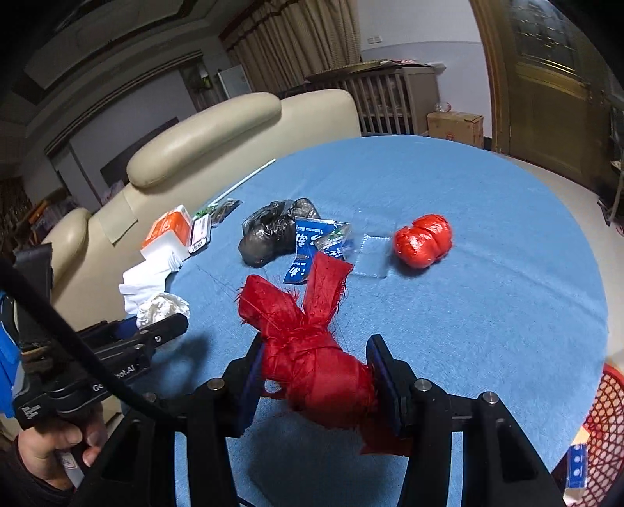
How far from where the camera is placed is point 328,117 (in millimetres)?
760

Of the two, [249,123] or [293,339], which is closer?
[293,339]

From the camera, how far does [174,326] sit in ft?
0.566

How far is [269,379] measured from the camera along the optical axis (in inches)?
4.14

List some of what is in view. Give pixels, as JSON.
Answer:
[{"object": "red basket", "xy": [600, 432]}, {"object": "clear plastic lid", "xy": [371, 254]}]

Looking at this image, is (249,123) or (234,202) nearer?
(234,202)

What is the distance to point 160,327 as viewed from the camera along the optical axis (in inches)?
6.29

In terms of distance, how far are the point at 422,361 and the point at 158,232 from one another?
1.536 feet

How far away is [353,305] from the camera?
24.3 centimetres

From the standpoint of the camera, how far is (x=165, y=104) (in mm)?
2709

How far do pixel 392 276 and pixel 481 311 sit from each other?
10.6cm

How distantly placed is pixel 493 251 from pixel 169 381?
16.73 inches

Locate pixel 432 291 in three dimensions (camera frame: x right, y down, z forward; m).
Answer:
(0.120, 0.017, 0.225)

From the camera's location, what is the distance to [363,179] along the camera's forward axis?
436 millimetres

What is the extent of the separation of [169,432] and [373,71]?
88.58 inches

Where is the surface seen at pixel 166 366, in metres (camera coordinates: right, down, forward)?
(-0.193, 0.118, 0.251)

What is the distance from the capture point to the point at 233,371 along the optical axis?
8.3 cm

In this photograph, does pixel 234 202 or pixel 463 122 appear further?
pixel 463 122
